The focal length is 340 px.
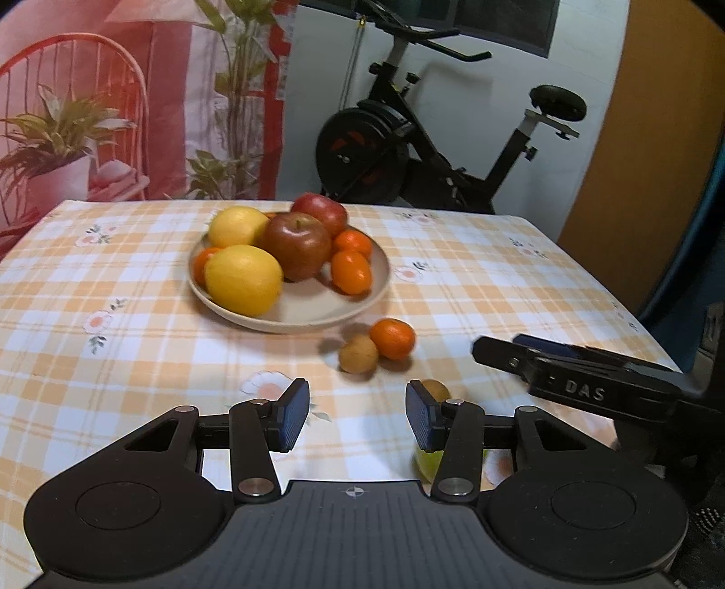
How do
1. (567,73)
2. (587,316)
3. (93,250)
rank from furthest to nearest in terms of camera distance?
(567,73)
(587,316)
(93,250)

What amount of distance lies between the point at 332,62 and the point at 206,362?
158.9 cm

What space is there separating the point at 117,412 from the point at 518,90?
153.4cm

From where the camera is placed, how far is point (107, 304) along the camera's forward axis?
258 mm

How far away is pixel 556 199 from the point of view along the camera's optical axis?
117.9cm

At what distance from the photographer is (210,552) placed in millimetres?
40

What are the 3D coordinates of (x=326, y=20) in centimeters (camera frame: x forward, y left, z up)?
(111.1, 12.9, 128.5)

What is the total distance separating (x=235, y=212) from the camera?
305mm

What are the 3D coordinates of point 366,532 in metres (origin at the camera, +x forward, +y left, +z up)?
(0.048, -0.002, -0.038)

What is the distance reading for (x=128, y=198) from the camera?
58.3 centimetres

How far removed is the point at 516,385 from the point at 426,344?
0.293 feet

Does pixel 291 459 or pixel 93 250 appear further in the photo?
pixel 93 250

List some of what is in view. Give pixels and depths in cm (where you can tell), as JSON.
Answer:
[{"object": "green fruit", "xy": [426, 461], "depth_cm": 18.0}, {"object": "brown kiwi", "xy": [358, 354], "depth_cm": 24.0}, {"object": "beige plate", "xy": [290, 315]}, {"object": "exercise bike", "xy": [408, 150], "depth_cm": 124.4}, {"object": "loose tangerine", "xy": [393, 337], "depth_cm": 24.9}]

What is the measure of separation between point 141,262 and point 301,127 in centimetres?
134.2

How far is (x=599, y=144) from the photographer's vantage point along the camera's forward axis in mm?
590

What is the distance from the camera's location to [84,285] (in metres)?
0.27

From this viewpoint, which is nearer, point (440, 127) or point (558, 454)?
point (558, 454)

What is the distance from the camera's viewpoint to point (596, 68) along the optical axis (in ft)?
2.64
